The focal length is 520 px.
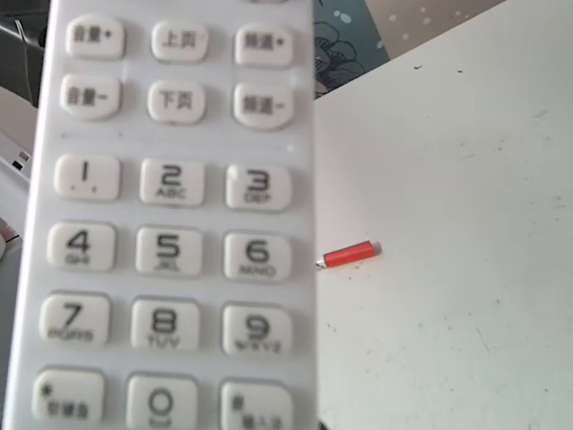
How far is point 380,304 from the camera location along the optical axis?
437 mm

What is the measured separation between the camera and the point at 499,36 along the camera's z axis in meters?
0.590

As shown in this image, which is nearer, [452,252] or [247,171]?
[247,171]

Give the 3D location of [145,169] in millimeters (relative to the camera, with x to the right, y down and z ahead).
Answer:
(-24, -7, 83)

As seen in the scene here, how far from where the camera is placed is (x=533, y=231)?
16.82 inches

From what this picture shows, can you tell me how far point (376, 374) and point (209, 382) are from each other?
1.102ft

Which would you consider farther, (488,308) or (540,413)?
(488,308)

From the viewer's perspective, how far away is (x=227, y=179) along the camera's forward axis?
87mm

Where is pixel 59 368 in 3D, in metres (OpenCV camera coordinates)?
(-0.035, 0.022, 0.076)

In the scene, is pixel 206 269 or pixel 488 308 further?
pixel 488 308

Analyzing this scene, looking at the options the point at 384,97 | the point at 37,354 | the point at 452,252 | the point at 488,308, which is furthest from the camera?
the point at 384,97

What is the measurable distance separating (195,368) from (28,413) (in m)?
0.026

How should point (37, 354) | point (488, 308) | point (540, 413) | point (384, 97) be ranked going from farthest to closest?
1. point (384, 97)
2. point (488, 308)
3. point (540, 413)
4. point (37, 354)

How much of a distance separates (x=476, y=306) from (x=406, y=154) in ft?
0.562

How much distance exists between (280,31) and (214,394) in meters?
0.058

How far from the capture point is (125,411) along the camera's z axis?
0.255 ft

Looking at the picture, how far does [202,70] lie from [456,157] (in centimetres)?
44.4

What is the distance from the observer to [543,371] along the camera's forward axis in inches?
14.34

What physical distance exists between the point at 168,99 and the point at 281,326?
0.128 ft

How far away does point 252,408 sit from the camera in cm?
8.3

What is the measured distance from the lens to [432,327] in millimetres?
409

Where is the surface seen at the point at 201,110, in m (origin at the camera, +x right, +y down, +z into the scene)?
(-0.015, -0.017, 0.087)

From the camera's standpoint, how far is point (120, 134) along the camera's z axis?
0.274ft
